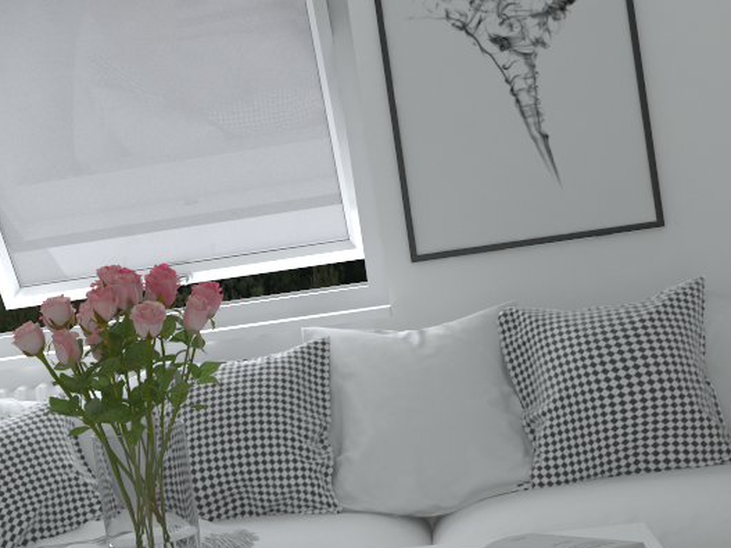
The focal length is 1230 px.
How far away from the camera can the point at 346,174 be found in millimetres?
3998

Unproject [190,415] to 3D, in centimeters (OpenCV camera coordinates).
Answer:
(-46, 37, 318)

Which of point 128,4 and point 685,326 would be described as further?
point 128,4

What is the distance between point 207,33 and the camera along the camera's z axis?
378 cm

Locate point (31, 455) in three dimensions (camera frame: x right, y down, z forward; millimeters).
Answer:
(-830, 452, 2998)

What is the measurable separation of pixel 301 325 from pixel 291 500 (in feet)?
2.14

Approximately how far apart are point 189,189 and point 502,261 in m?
1.10

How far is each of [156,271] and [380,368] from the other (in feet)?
3.54

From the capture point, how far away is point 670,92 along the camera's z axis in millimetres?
3575

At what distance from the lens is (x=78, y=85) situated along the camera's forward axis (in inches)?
152

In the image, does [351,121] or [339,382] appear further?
[351,121]

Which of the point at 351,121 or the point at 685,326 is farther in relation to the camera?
the point at 351,121

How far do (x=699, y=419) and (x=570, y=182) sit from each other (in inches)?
34.5

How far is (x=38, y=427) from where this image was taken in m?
3.07

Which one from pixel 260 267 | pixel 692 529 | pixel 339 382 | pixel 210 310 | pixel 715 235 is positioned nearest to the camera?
pixel 210 310

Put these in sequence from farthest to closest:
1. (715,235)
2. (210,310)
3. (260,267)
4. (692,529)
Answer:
1. (260,267)
2. (715,235)
3. (692,529)
4. (210,310)

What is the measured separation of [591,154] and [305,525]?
140 centimetres

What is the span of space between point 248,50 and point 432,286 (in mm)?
937

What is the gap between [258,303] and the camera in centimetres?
379

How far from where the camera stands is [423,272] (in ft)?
11.9

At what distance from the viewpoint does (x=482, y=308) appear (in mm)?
3616

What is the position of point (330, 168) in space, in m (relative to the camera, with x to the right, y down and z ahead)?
(-0.11, -0.34, 4.02)

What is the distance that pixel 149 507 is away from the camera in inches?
80.9
